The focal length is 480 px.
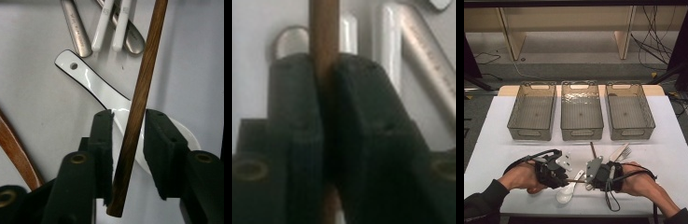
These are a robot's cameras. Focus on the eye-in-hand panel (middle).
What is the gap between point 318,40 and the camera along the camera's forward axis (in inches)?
3.75

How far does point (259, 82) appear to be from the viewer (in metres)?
0.159

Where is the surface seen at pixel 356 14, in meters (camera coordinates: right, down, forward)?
(0.004, -0.035, 0.169)

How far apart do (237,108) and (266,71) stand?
16 mm

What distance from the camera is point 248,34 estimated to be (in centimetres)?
15.8

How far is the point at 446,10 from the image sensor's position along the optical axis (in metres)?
0.180

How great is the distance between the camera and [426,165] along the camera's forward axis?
73 mm

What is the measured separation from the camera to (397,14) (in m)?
0.172

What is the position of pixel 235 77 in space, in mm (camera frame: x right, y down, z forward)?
(-37, -11, 157)

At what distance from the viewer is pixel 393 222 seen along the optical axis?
79 millimetres

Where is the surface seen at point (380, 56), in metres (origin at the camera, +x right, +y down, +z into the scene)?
(0.012, -0.020, 0.173)

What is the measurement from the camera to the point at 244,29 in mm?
157

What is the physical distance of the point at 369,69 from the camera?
0.096 m
